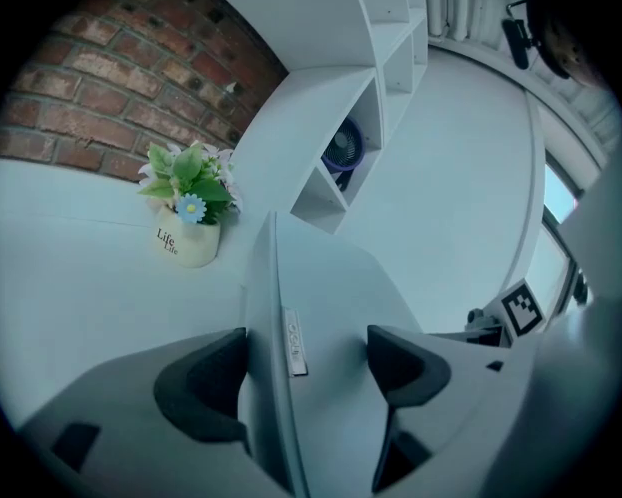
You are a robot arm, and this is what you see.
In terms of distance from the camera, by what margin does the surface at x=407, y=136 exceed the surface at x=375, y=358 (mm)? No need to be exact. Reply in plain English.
Roughly 495 mm farther from the camera.
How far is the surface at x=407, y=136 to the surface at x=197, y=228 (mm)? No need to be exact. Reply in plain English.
Close to 911 mm.
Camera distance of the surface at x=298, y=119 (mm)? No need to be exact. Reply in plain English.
Maybe 234 mm.
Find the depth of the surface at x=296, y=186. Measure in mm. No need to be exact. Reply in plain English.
It's about 228 mm away.
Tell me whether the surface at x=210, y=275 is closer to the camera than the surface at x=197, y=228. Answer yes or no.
No
